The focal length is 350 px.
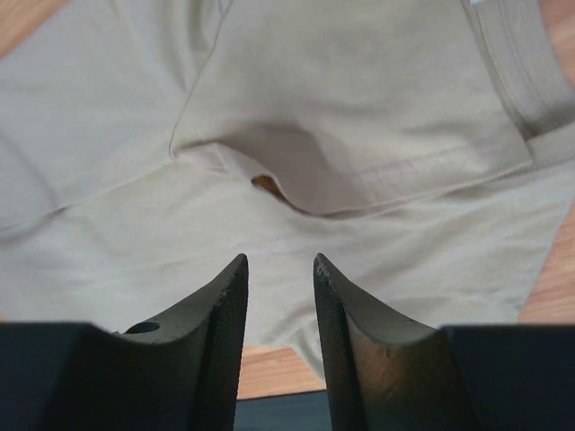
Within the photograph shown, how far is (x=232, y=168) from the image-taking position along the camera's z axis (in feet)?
0.79

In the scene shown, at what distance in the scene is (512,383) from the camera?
30 mm

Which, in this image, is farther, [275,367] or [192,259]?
[275,367]

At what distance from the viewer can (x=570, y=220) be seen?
212mm

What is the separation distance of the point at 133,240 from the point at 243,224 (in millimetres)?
118

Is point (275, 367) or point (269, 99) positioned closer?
point (269, 99)

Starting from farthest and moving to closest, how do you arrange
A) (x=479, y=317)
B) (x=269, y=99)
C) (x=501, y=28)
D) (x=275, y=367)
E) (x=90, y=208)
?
(x=275, y=367)
(x=90, y=208)
(x=479, y=317)
(x=269, y=99)
(x=501, y=28)

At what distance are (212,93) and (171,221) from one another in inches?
4.81

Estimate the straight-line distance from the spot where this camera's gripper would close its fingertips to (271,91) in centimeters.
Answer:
11.9

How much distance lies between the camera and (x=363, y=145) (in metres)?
0.22

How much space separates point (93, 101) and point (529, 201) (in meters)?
0.30

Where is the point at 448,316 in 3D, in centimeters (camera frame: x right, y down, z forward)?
(13.2, 8.2, 27.6)

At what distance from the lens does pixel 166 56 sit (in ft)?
0.73

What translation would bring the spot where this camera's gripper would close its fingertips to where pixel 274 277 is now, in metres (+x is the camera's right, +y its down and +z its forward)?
(-0.007, 0.035, 0.154)

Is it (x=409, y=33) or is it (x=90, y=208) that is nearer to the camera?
(x=409, y=33)

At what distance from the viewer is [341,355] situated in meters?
0.07

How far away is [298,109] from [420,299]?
175mm

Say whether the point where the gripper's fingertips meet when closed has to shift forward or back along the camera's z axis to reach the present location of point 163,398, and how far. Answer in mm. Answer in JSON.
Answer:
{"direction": "back", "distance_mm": 94}

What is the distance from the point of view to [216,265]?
12.35 inches

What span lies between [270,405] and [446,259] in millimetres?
294

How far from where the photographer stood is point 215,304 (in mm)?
90

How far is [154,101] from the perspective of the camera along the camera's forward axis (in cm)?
24.2

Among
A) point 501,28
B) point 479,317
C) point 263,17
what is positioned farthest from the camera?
point 479,317

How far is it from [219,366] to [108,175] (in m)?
0.26

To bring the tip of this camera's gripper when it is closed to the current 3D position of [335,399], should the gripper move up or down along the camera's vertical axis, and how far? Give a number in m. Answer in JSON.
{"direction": "down", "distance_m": 0.026}

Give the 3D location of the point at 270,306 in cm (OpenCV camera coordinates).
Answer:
(-1.2, 8.6, 32.4)

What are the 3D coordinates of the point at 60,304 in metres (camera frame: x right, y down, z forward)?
(-0.276, 0.113, 0.426)
